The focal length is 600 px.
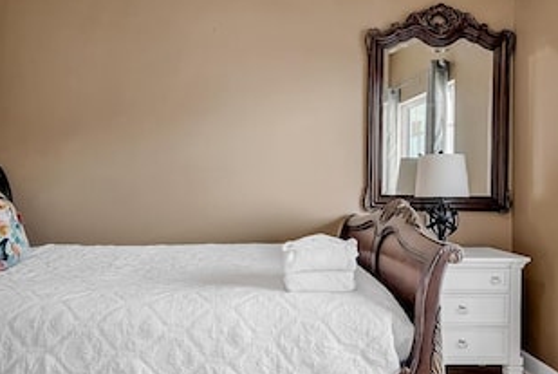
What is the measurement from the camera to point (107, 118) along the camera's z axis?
12.4ft

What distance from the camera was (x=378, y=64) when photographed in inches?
151

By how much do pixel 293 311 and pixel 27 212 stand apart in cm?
238

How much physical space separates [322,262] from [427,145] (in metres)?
1.91

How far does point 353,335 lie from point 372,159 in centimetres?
201

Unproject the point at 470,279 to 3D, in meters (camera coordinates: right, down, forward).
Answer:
(1.04, 0.50, 3.35)

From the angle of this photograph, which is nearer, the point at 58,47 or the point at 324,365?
the point at 324,365

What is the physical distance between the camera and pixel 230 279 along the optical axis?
234 centimetres

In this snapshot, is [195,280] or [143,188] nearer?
[195,280]

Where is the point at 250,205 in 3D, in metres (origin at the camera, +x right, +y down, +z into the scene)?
(-0.19, 0.11, 3.83)

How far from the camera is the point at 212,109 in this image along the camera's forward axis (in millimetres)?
3812

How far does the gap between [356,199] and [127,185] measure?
1.46m

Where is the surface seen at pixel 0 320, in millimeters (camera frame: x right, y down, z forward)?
(-893, 429, 1904)

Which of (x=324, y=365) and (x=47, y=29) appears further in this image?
(x=47, y=29)

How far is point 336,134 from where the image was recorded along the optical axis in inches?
152

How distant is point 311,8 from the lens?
384cm

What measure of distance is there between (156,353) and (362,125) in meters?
2.34

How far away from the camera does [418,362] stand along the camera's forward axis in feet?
6.60

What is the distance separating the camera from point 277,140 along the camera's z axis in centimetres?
384

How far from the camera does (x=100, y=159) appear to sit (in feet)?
12.4

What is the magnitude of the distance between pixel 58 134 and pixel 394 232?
2.28m
